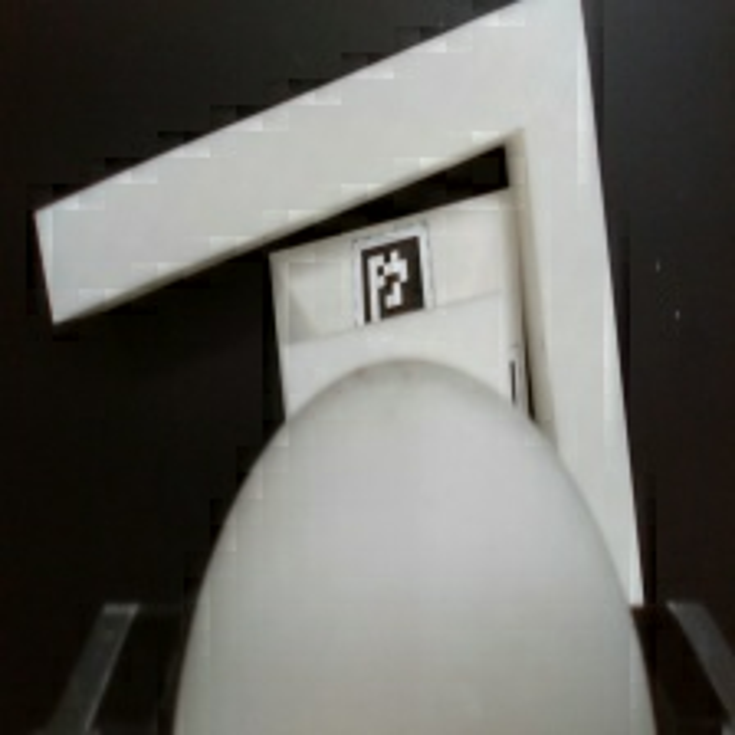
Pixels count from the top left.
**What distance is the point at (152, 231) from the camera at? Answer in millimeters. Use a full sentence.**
The distance from the camera to the point at (152, 231) is 163 mm.

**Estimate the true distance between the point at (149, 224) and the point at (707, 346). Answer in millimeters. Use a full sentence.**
The actual distance between the point at (149, 224) and the point at (707, 346) is close to 191 mm.

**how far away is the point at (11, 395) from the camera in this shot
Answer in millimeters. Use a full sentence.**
The point at (11, 395) has a depth from the camera of 202 mm.

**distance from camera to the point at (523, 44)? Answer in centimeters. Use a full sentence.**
The depth of the point at (523, 44) is 15.3 cm.

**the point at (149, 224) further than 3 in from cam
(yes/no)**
yes

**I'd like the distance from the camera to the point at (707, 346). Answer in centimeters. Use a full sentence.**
The distance from the camera to the point at (707, 346) is 18.4 cm.

